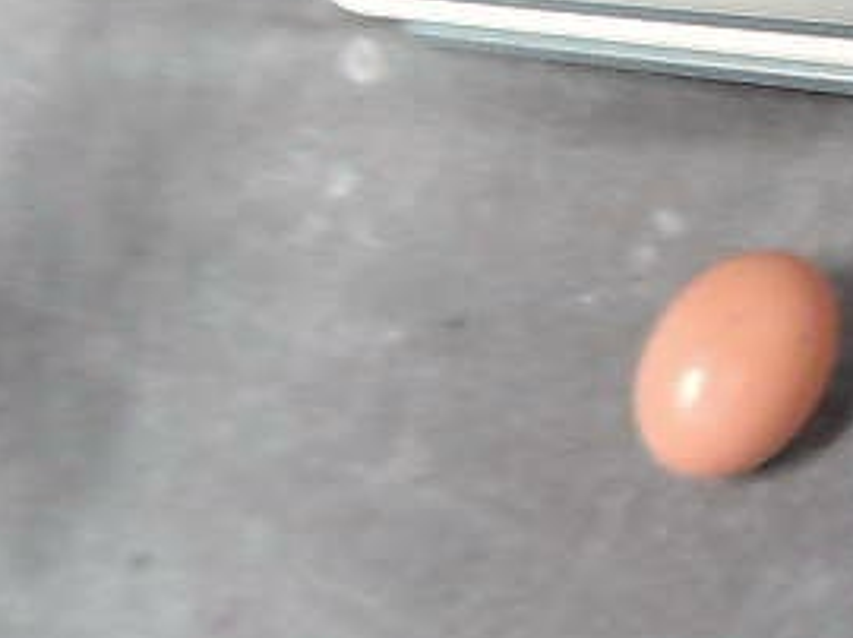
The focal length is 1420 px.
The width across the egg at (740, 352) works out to 5 centimetres.
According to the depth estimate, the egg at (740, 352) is 33 centimetres from the camera.
